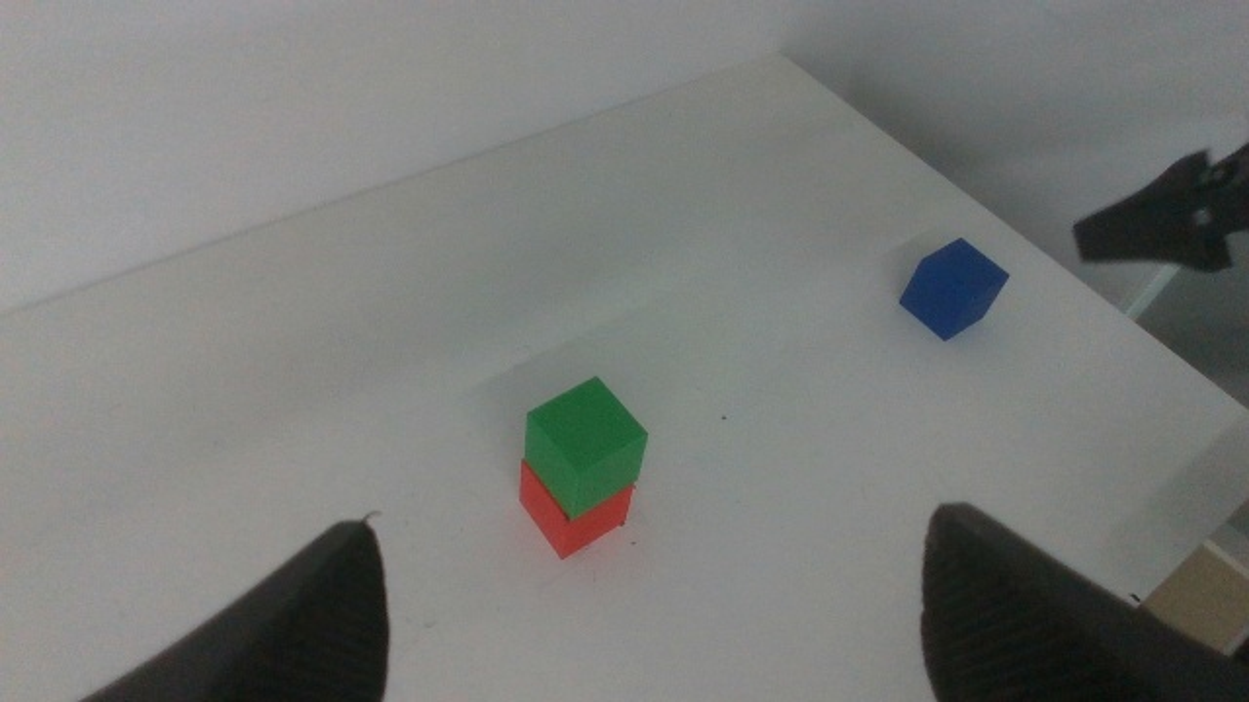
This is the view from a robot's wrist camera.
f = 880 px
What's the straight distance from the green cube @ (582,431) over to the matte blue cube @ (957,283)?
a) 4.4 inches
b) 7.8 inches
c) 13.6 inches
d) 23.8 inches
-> c) 13.6 inches
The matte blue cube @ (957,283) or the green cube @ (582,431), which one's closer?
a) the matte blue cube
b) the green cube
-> b) the green cube
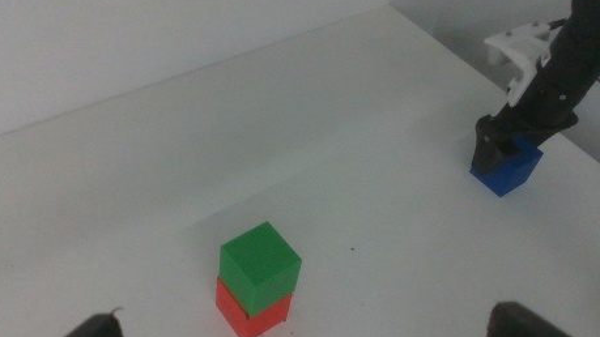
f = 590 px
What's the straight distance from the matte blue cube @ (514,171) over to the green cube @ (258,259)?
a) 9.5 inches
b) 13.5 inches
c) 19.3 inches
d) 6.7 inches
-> b) 13.5 inches
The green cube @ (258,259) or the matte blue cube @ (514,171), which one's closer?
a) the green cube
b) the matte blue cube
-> a) the green cube
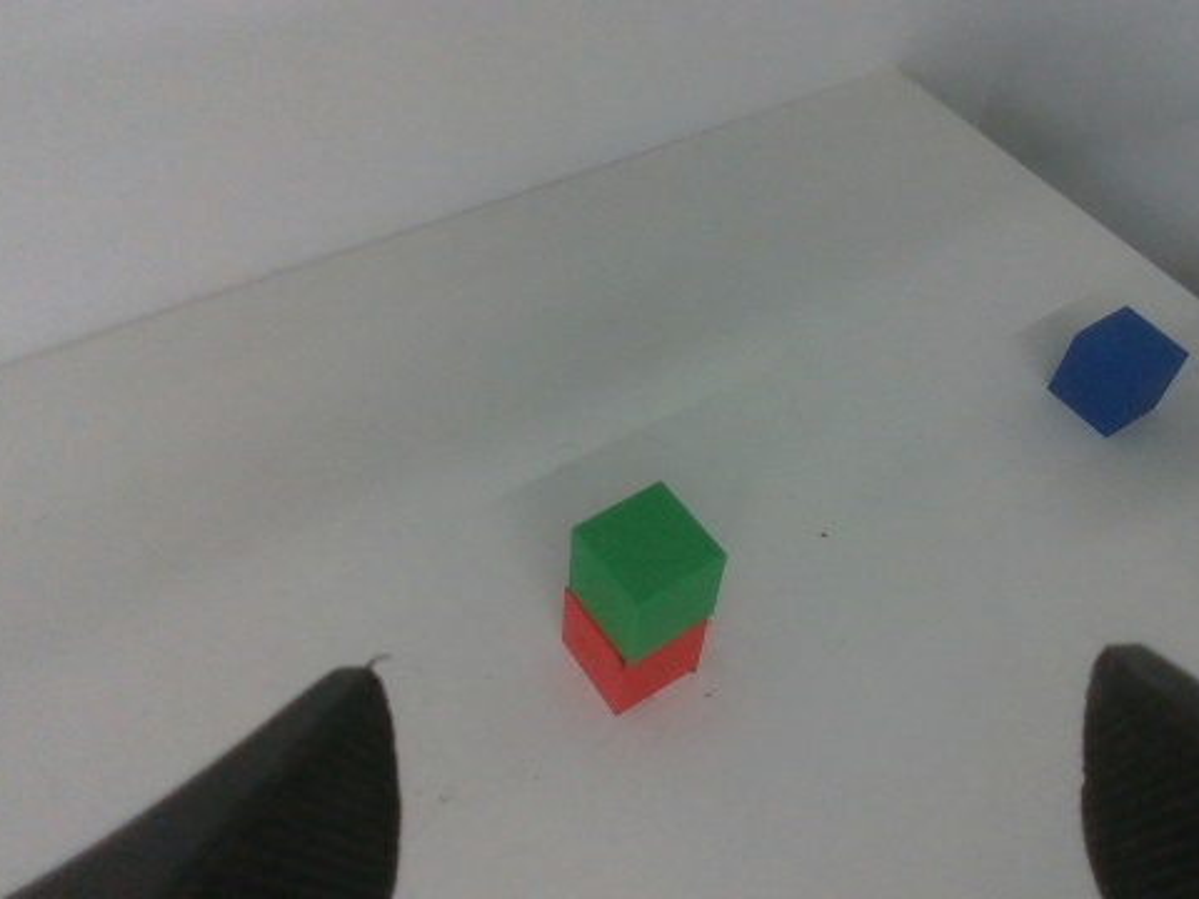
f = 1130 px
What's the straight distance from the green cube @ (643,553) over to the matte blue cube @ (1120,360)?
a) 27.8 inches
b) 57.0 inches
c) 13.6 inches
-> c) 13.6 inches
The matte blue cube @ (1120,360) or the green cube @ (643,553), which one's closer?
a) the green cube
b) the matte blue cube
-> a) the green cube
